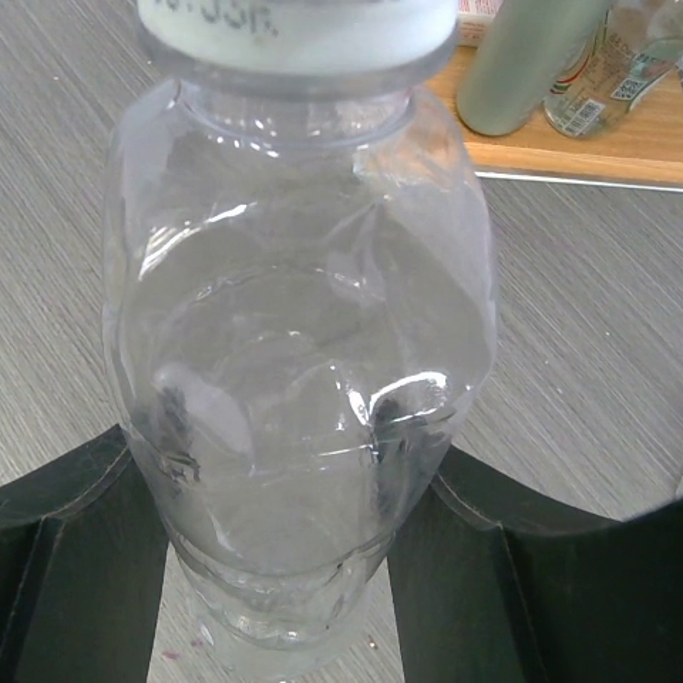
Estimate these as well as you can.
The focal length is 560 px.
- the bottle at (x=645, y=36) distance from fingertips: 38.8 cm
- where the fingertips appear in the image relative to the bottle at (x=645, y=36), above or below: below
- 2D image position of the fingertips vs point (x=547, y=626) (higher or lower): higher
